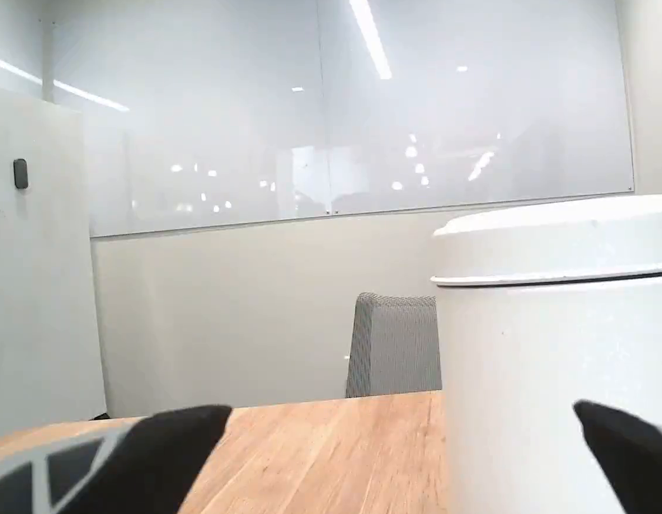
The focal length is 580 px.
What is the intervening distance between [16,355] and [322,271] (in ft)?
4.596

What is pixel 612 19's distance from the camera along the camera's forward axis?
2.641 meters

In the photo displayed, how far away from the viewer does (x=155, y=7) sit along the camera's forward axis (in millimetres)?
3090

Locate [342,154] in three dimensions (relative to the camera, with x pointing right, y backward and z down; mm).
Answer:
(49, -2882, -522)

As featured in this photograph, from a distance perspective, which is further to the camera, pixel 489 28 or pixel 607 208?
pixel 489 28

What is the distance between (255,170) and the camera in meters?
2.962

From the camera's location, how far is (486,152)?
275.0cm

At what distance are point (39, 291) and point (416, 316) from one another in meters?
1.944

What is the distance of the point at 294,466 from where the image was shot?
71.3 centimetres

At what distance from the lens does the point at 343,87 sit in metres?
2.888

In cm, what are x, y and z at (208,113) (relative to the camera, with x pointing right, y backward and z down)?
(-64.4, -301.5, -74.7)

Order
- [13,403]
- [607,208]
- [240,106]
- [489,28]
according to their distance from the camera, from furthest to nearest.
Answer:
[240,106] → [489,28] → [13,403] → [607,208]

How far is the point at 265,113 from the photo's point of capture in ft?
9.708

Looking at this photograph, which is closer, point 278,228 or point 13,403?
point 13,403

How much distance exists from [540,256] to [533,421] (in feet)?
0.258

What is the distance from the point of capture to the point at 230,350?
2.977 metres

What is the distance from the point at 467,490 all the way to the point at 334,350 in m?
2.607

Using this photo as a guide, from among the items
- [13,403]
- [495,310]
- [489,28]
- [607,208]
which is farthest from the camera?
[489,28]

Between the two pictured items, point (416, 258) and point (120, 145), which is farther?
point (120, 145)

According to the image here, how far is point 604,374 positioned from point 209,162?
2920 millimetres

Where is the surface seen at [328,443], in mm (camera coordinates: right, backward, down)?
(-8, -793, 259)

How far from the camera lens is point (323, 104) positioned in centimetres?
290.5

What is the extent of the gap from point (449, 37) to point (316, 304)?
1.498m
